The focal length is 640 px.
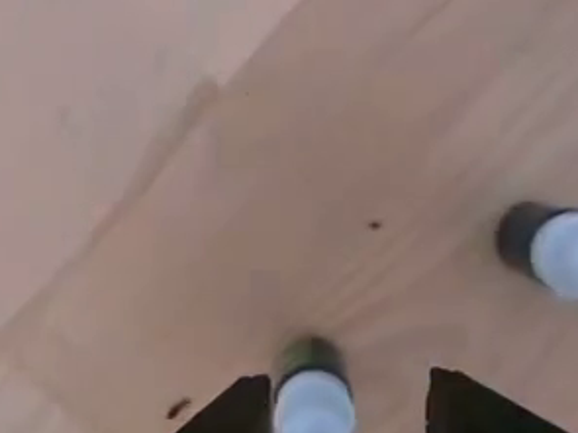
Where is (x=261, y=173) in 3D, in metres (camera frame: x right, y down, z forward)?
(-0.007, -0.010, 0.160)

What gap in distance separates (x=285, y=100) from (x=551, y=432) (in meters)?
0.104

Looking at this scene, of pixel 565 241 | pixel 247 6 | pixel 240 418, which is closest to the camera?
pixel 240 418

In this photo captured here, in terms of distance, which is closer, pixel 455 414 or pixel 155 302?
pixel 455 414

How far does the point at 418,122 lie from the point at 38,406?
0.407 ft

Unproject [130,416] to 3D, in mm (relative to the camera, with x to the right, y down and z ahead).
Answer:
(-43, 54, 166)

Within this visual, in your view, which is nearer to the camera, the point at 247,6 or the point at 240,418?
the point at 240,418

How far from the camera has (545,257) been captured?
0.435 ft

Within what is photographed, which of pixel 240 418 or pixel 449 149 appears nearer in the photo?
pixel 240 418

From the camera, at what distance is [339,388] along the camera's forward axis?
0.437 ft

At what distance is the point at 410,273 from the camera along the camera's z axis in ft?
0.533

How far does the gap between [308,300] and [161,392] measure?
0.153 ft

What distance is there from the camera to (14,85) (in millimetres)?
158

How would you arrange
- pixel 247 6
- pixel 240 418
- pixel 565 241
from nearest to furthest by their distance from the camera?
1. pixel 240 418
2. pixel 565 241
3. pixel 247 6

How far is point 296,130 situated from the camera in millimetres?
159

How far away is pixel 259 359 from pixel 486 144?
0.079m

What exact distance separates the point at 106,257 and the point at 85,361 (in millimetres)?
29

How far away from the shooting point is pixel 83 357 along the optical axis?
0.164m

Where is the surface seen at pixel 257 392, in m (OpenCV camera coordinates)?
(-0.005, 0.026, 0.093)

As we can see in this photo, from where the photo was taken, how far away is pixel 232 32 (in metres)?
0.157

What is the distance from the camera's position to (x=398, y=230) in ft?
0.529

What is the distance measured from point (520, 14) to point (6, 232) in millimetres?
138

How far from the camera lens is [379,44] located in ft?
0.516
